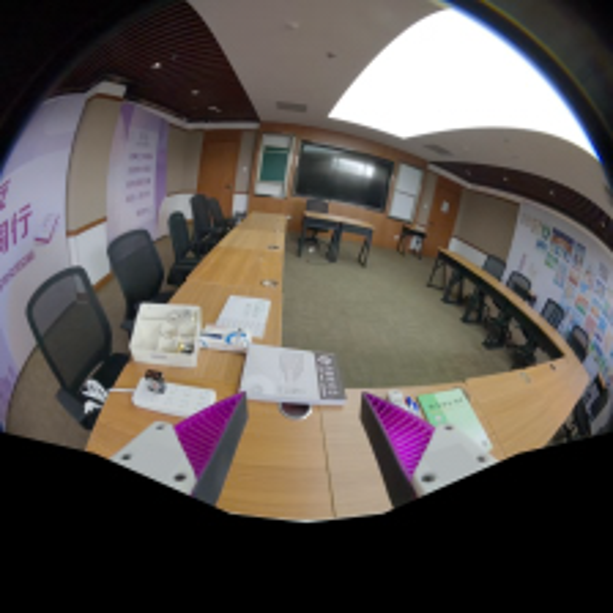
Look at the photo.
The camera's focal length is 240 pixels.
**Question:** Would point 294,121 be more than 9 metres from the camera in this shot?
**Answer:** no

**Question:** how far apart point 411,165 and point 264,337
Measure in metres. Answer in a sentence.
**Answer:** The Euclidean distance from point 411,165 to point 264,337 measures 6.00 metres.

**Question:** Quick one: point 305,272 or point 264,337, which is farther out from the camera? Answer in a sentence.
**Answer:** Ranking point 264,337 and point 305,272 by depth, the farther comes out as point 305,272.

**Question:** What's the distance from my viewpoint to point 411,165 (metres)? Answer in a sentence.
**Answer:** Point 411,165 has a depth from the camera of 4.77 metres.

**Question:** distance camera point 463,417
Measure in metres. Answer in a sentence.
**Answer:** Point 463,417 sits 0.58 metres from the camera.

